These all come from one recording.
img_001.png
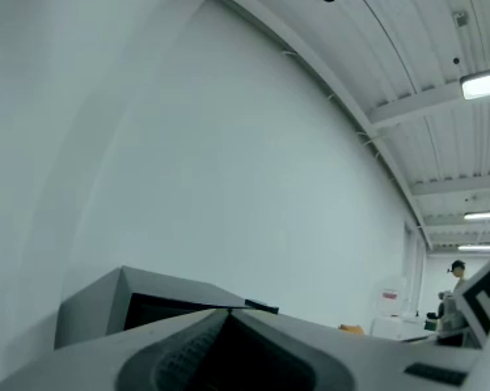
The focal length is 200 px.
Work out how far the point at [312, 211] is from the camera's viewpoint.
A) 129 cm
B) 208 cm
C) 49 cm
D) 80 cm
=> A)
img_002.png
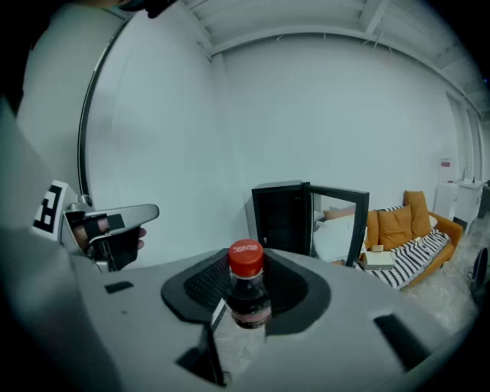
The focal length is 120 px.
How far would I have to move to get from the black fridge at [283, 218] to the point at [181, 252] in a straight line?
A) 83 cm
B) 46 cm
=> A)
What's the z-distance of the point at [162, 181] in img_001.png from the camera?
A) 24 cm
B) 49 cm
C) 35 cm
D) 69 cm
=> D)
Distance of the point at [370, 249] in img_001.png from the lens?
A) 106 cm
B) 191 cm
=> B)
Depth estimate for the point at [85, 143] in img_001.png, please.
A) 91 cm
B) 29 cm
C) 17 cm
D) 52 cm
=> D)
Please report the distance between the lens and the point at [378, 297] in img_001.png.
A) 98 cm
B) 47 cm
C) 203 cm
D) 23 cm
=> C)
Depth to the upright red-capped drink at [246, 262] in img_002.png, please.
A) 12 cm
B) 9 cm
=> B)
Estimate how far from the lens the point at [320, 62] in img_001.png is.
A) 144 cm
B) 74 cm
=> A)
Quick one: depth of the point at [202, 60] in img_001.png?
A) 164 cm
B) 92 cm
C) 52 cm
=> B)
